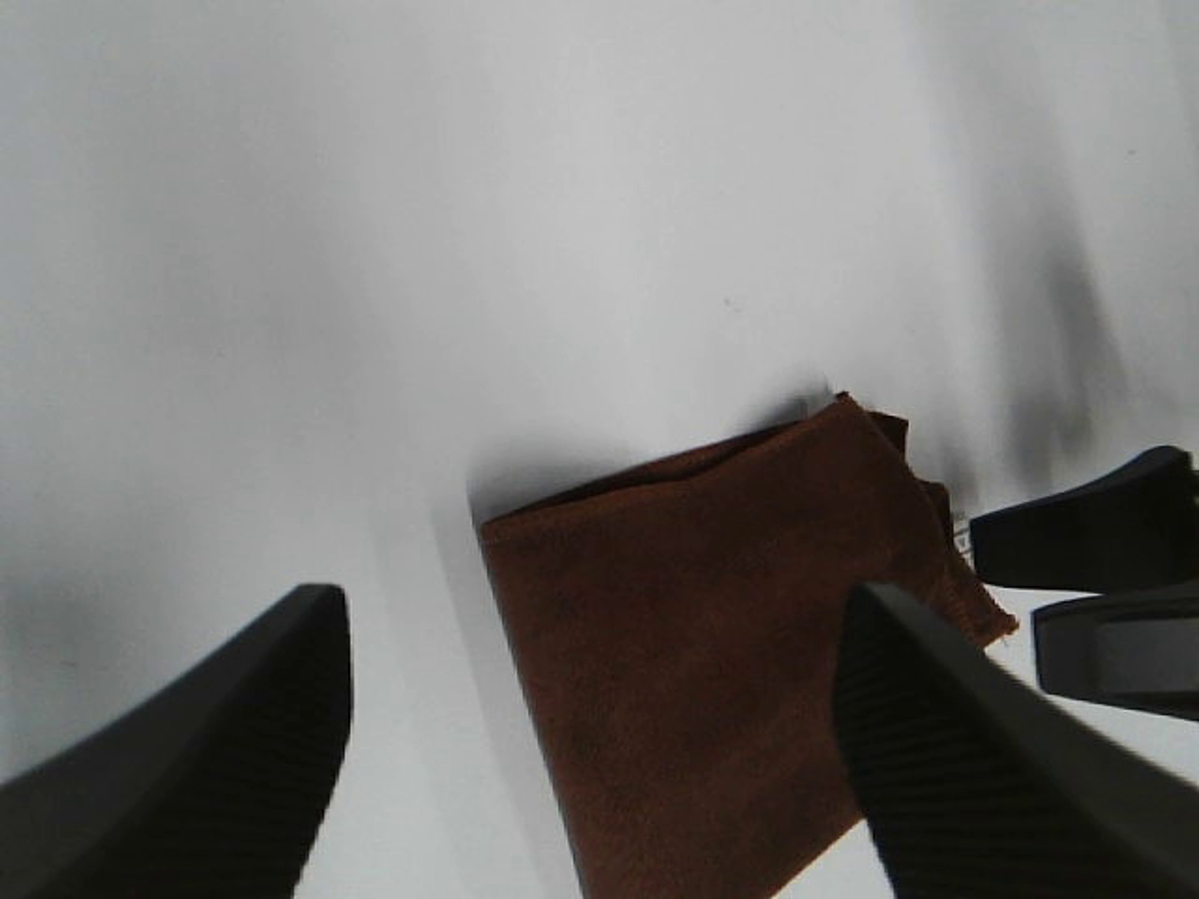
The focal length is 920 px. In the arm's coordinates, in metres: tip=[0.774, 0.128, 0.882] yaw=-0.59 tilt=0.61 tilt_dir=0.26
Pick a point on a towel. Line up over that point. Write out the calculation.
Towel: pixel (731, 656)
Spot straight below the gripper: (353, 561)
Offset right in the picture ≈ 0.122 m
Offset up in the picture ≈ -0.034 m
Picture right, in the arm's axes = (cos(yaw), sin(yaw)) = (cos(-0.59), sin(-0.59)) = (0.831, -0.556)
Picture up, in the arm's axes = (-sin(yaw), cos(yaw)) = (0.556, 0.831)
Move = offset right · picture right + offset up · picture up = 0.122 · (0.831, -0.556) + (-0.034) · (0.556, 0.831) = (0.082, -0.096) m
New position = tip + move = (0.774, 0.128) + (0.082, -0.096) = (0.856, 0.032) m
Distance to move = √(0.082² + (-0.096)²) = 0.126 m
Lined up to begin with (within 0.02 m)? 0.126 ≥ 0.02, so no
